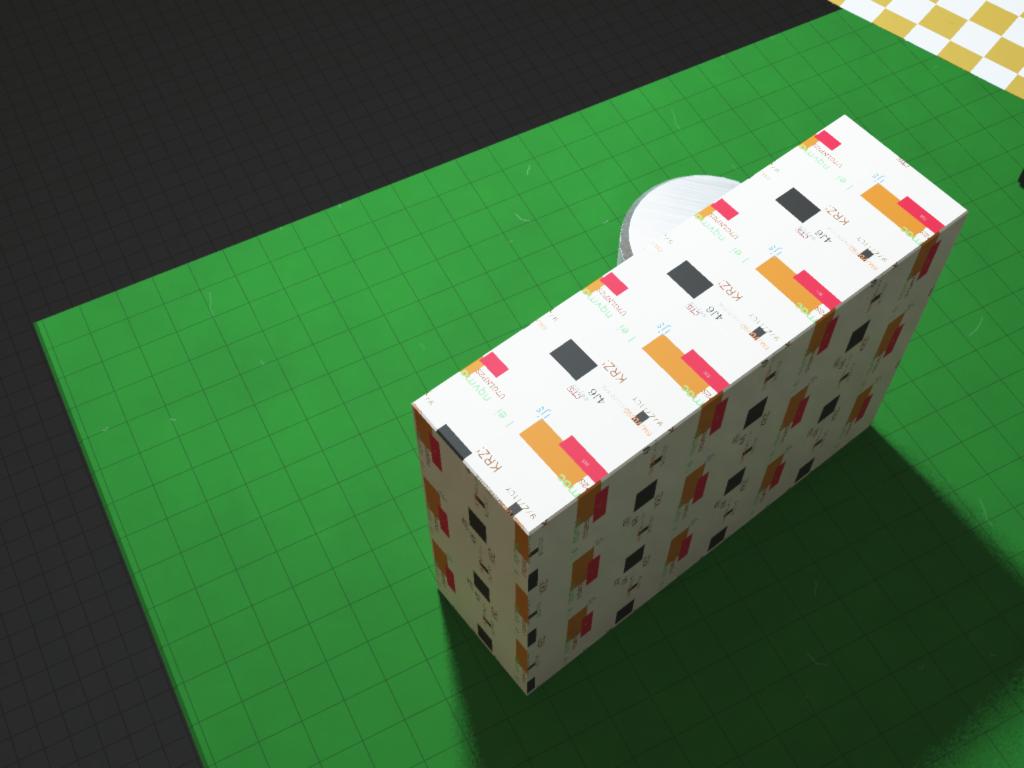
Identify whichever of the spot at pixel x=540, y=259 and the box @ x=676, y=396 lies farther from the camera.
spot at pixel x=540, y=259
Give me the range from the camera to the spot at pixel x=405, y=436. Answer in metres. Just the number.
0.608
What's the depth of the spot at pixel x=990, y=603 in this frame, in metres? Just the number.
0.562
